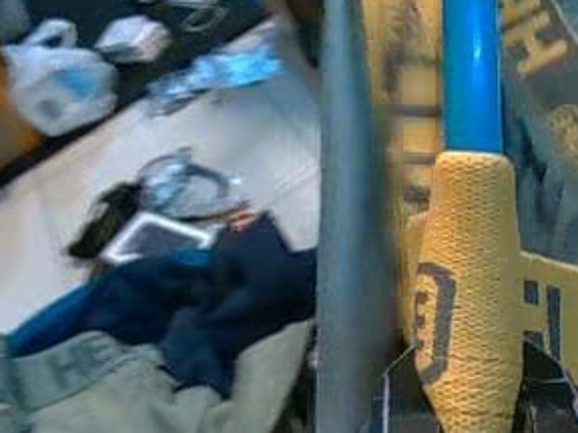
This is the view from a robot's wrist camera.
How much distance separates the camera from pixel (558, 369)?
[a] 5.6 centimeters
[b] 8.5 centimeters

[b]

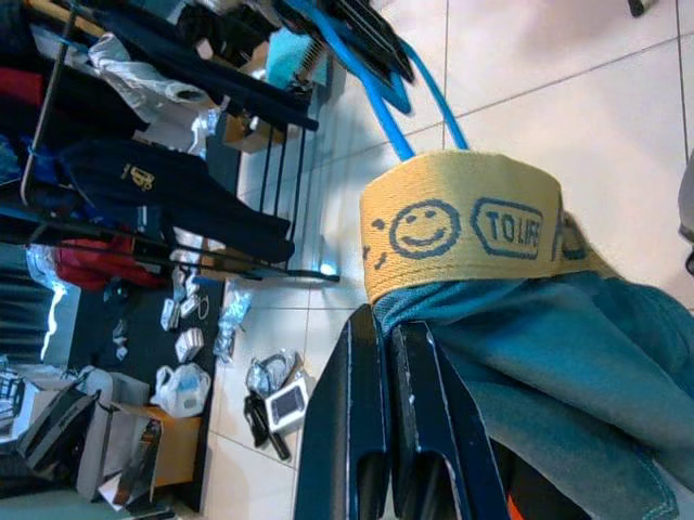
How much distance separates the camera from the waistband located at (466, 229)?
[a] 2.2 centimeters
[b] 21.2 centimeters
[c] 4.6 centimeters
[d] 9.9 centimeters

[d]

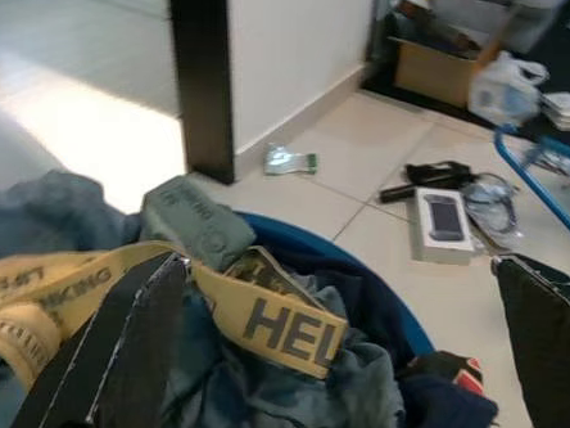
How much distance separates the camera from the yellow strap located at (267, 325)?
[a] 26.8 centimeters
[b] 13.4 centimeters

[a]

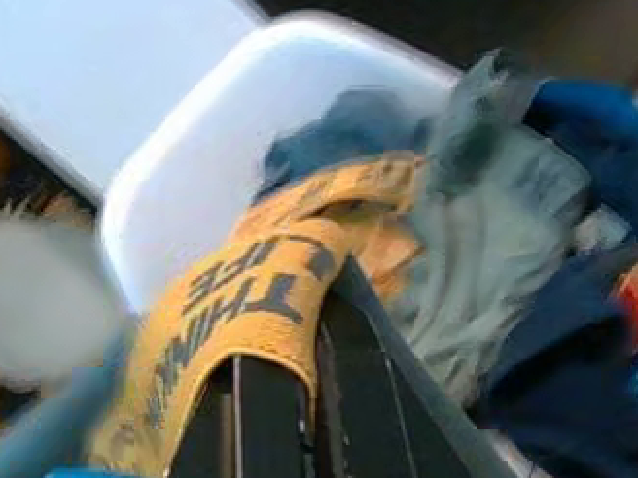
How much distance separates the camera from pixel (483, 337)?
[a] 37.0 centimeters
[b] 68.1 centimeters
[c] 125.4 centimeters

[a]

